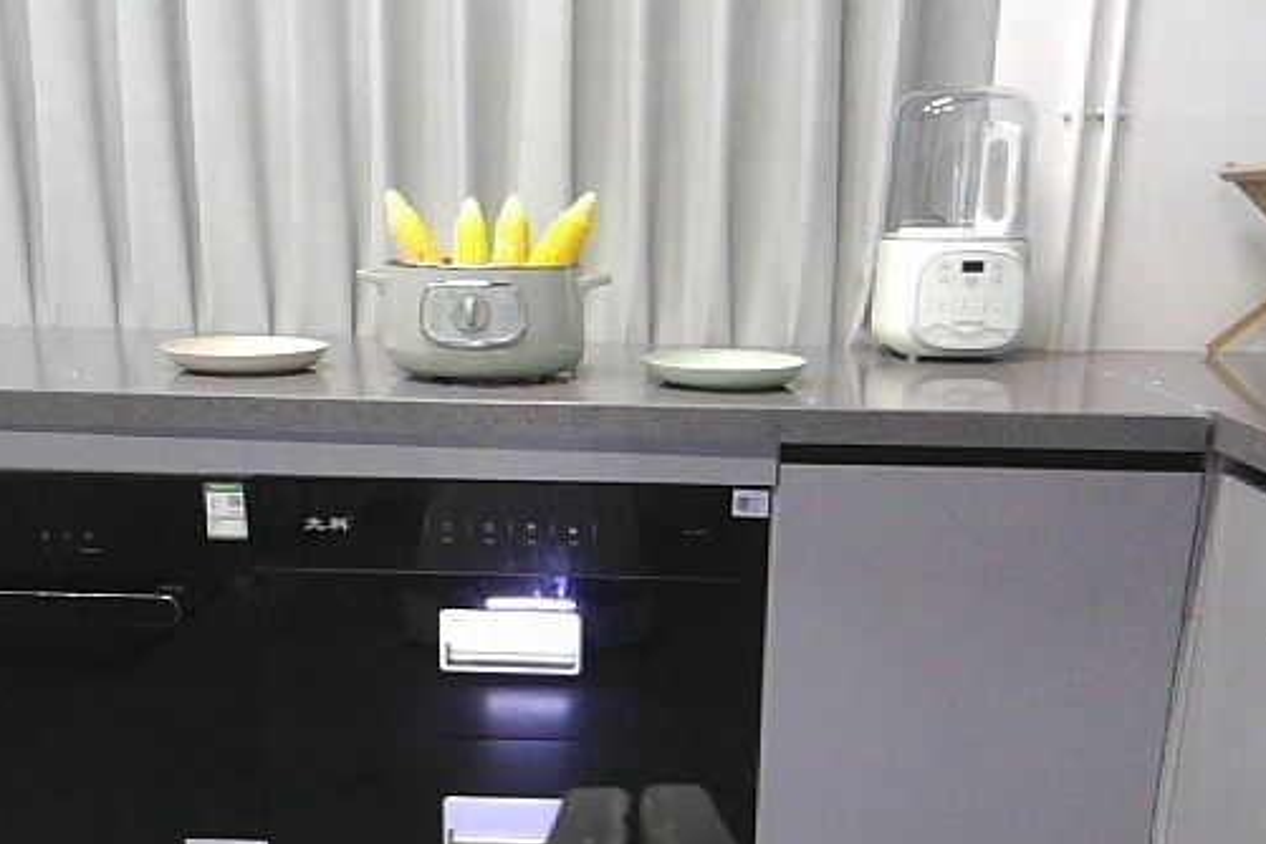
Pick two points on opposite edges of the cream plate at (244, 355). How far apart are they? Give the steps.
Physical size ≈ 18.5 cm
Edge pixels: (165, 355), (324, 355)
Apparent size = 324 - 165 = 159 px
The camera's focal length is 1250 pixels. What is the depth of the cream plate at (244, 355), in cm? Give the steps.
Depth = focal length × physical size / apparent size = 1250 × 18.5 / 159 = 145.4 cm
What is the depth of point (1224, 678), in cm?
132.0
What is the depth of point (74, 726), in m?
1.47
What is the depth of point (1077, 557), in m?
1.39
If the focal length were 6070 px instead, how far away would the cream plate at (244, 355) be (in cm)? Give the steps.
Depth = focal length × physical size / apparent size = 6070 × 18.5 / 159 = 706.3 cm
